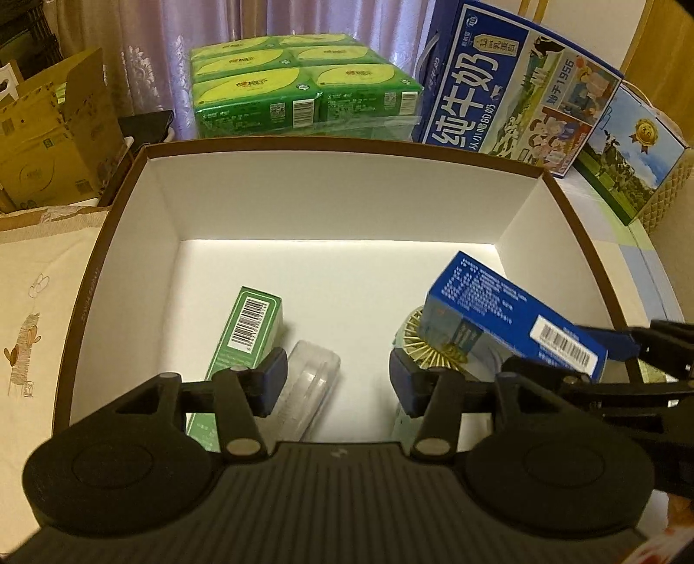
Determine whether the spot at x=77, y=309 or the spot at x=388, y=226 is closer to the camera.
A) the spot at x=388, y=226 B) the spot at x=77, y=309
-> B)
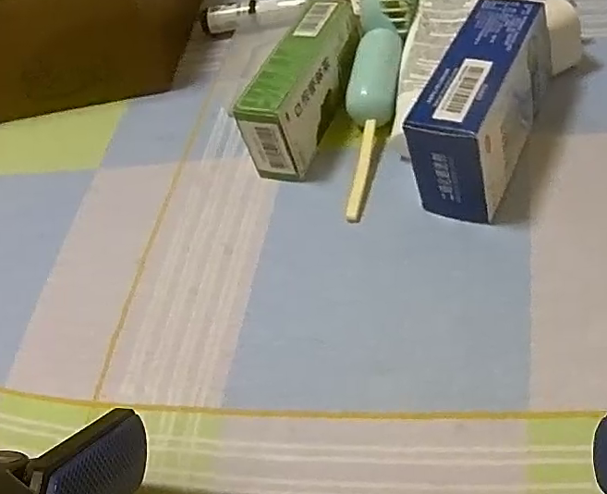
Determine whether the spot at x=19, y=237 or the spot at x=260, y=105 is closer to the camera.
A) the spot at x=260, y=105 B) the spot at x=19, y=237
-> A)
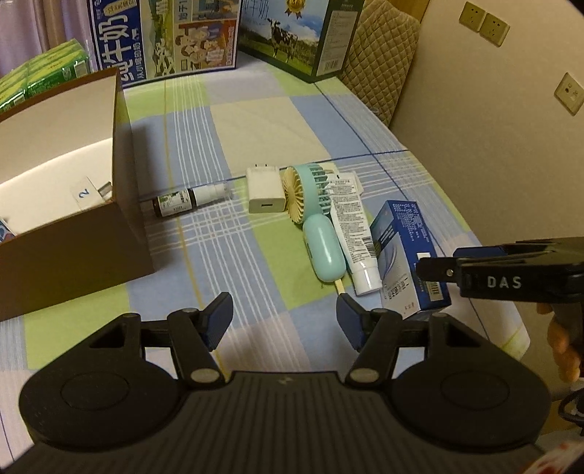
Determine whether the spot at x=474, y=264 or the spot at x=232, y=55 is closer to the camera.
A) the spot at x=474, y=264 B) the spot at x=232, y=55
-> A)
